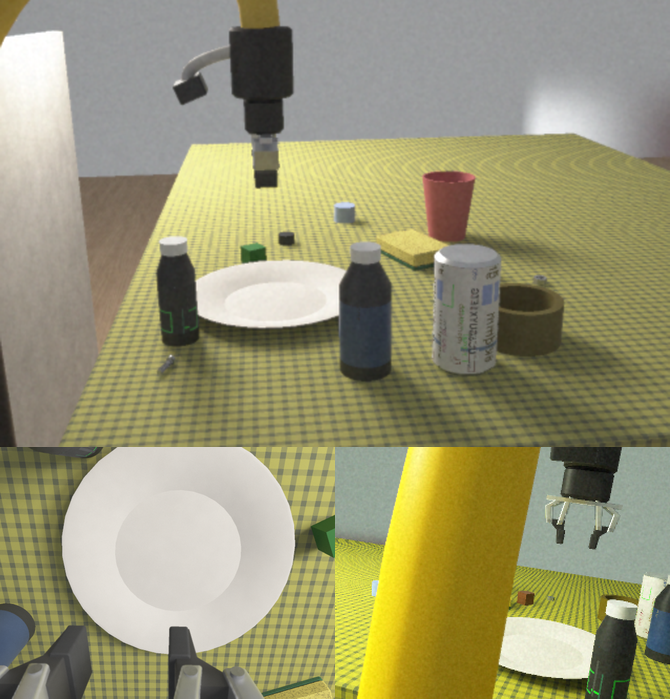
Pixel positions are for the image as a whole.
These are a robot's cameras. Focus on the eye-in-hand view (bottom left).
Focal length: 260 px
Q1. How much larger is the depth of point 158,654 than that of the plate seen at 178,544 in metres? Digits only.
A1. 0.055

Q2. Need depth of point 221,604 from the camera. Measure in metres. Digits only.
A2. 0.287

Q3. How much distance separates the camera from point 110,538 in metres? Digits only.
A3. 0.260

